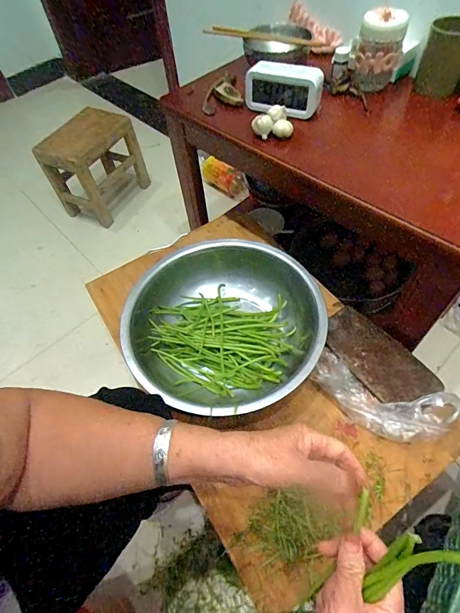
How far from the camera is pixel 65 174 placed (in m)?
1.123

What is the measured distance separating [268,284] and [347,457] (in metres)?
0.420

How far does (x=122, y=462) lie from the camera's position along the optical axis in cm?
32.3

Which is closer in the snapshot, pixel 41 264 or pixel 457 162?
pixel 457 162

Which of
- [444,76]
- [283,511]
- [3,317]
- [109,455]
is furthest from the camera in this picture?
[3,317]

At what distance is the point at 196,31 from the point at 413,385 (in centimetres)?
75.8

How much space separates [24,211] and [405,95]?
125.2 cm

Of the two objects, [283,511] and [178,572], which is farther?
[178,572]

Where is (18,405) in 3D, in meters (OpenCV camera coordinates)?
(-0.194, 0.091, 0.324)

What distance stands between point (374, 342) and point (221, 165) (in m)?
0.842

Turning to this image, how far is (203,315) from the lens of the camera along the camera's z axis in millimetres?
665

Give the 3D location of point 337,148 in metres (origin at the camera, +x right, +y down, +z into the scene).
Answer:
(0.223, -0.326, 0.731)

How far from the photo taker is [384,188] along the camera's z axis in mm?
789

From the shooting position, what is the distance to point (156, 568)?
0.670 meters

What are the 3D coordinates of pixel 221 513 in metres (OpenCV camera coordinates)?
(-0.012, 0.296, 0.505)

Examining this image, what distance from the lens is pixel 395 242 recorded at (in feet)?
2.839

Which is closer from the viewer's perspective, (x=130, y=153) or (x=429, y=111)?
(x=429, y=111)

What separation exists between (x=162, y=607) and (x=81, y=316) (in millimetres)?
825

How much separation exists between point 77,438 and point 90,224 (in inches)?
42.62

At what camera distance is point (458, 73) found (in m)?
0.619

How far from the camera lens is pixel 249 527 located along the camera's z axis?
0.486 m

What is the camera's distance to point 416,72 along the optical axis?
664 millimetres

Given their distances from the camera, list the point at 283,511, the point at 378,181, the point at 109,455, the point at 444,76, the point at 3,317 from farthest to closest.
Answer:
1. the point at 3,317
2. the point at 378,181
3. the point at 444,76
4. the point at 283,511
5. the point at 109,455
